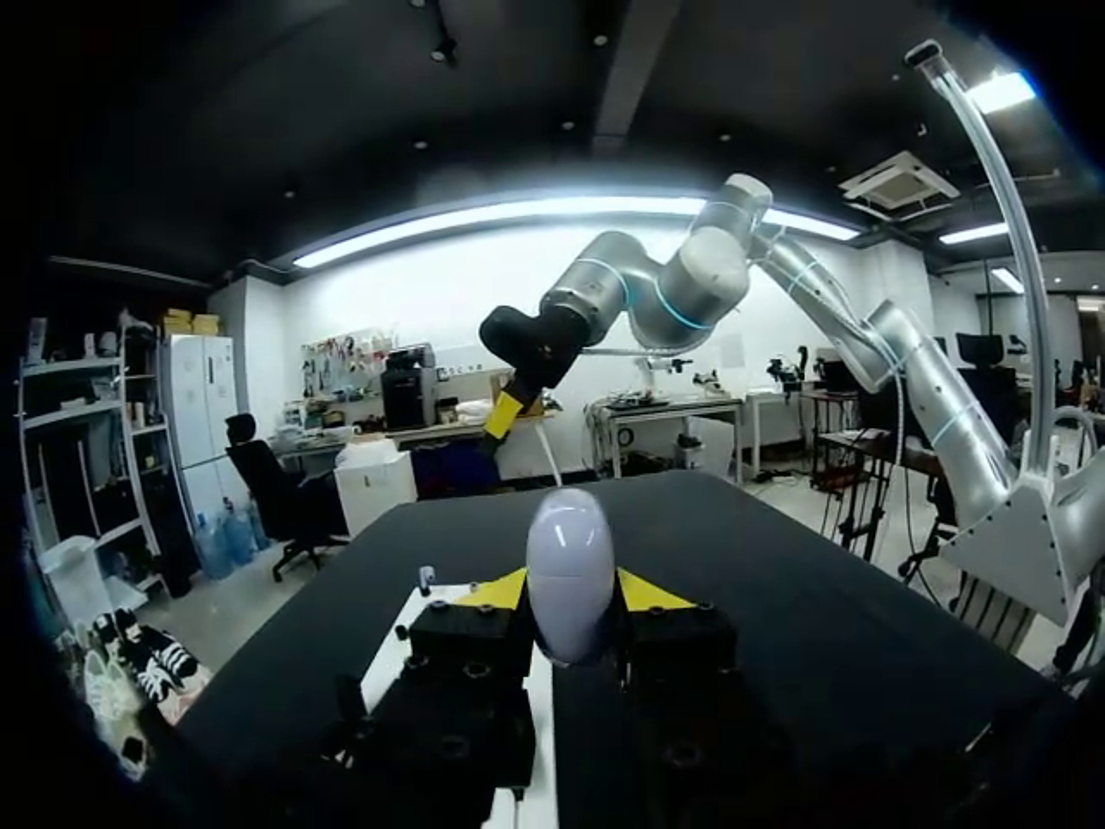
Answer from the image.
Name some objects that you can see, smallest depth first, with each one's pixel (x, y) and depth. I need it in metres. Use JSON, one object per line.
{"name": "black office chair", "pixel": [304, 515], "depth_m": 1.812}
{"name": "white cabinet", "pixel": [366, 493], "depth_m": 1.982}
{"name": "black 3D printer", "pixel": [410, 375], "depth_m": 2.555}

